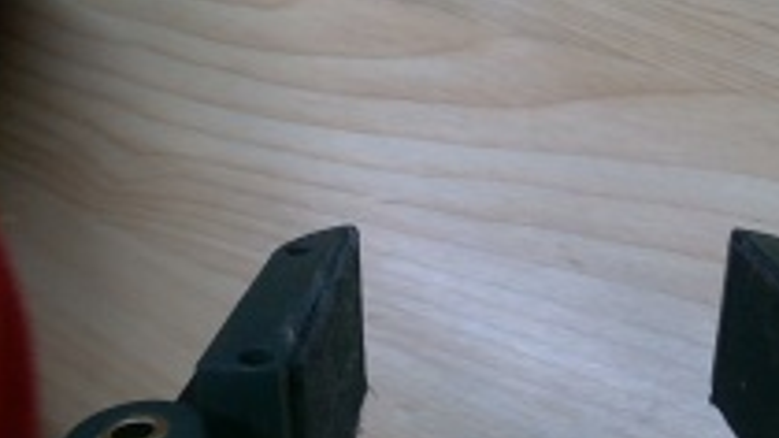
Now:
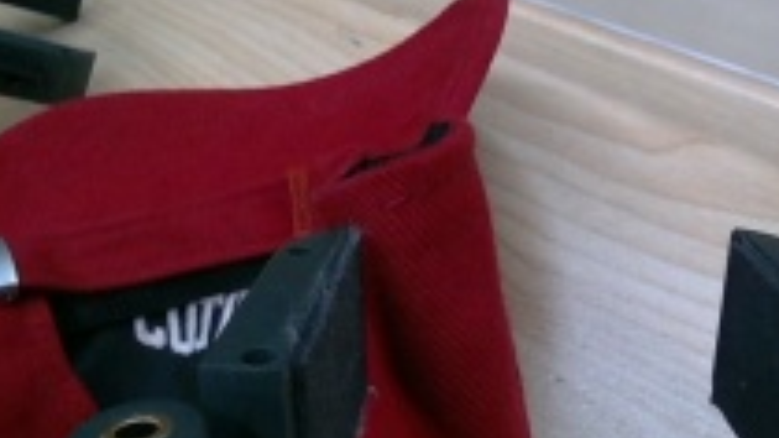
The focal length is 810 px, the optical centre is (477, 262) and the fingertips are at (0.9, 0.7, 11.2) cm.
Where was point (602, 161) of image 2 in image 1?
[214, 26]
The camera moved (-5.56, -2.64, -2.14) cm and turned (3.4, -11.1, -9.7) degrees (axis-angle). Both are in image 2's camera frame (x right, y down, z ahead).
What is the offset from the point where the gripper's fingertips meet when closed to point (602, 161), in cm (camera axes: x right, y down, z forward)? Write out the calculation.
Match in image 1: (214, 26)
Lens distortion: small
Corrected for the turn = (214, 26) rotated by (-3.4, 11.1, 9.7) degrees = (418, 59)
Shift in x = 418 − 602 = -184 px
Pixels from centre = 418 − 477 = -59 px
Depth = (focal length × move right − pixels from centre × move ahead) ÷ shift = (810 × (-5.56) − (-59) × (-2.14)) ÷ (-184) = (-4503.6 − 126.26) ÷ (-184) = -4629.86 ÷ (-184) = 25.2 cm
Right of the camera = (x − centre x) × depth ÷ focal length = (602 − 477) × 25.2 ÷ 810 = 3.9 cm
Down from the camera = (y − centre y) × depth ÷ focal length = (161 − 262) × 25.2 ÷ 810 = -3.1 cm
From the fingertips = (right, down, depth) − fingertips = (3.9, -3.1, 25.2) − (0.9, 0.7, 11.2) = (3.0, -3.8, 14.0) cm
Is that point where the fingertips would close? no
